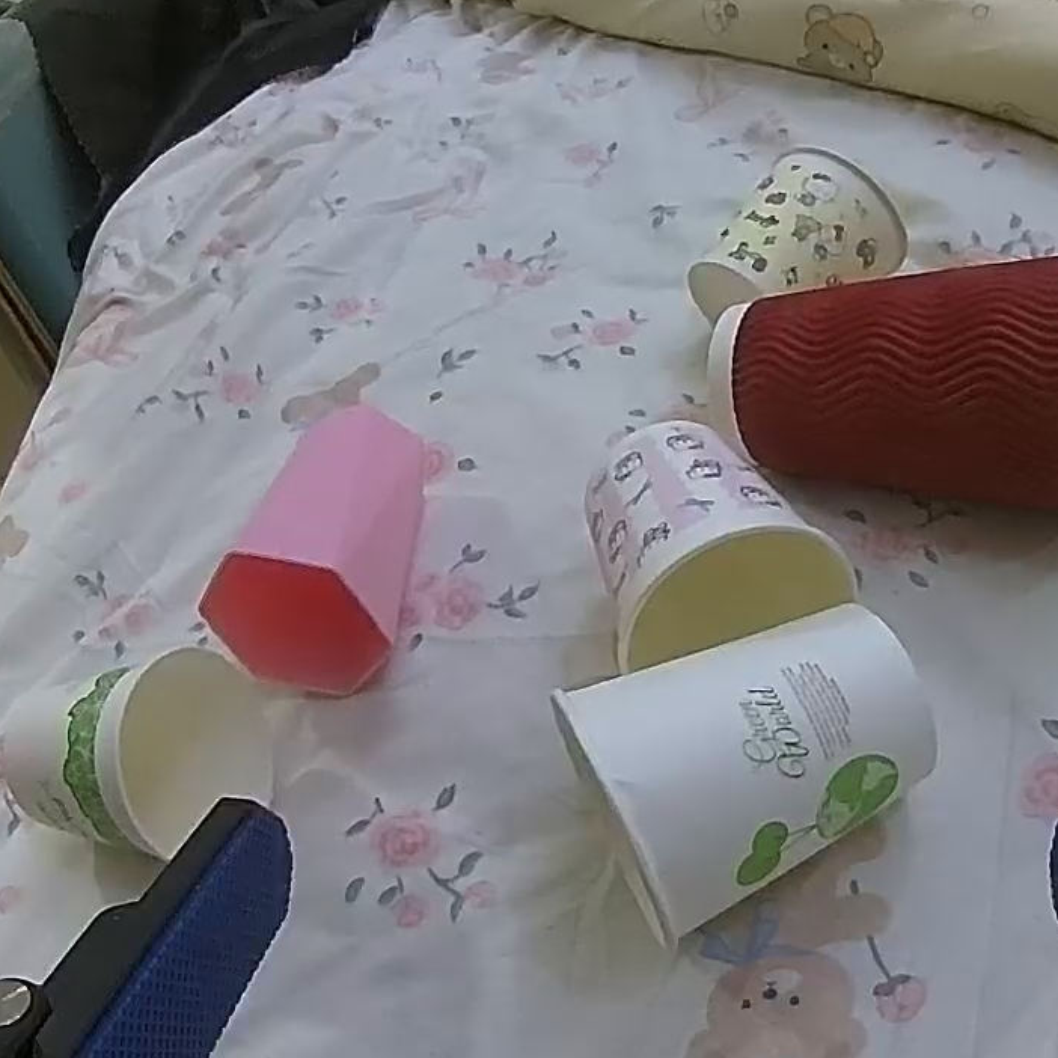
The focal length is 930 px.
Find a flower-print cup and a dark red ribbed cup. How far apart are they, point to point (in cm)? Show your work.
Flower-print cup: pixel (752, 752), depth ≈ 20.4 cm
Dark red ribbed cup: pixel (962, 379), depth ≈ 26.0 cm
Gap across the image ≈ 11.6 cm
Depth gap = 26.0 - 20.4 = 5.6 cm
Total distance = √(gap across the image² + depth gap²) = √(11.6² + 5.6²) = 12.9 cm
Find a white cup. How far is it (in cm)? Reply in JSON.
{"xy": [116, 760], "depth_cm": 22.8}
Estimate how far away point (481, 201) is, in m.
0.50
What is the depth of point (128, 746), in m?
0.24
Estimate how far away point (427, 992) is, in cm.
23.6
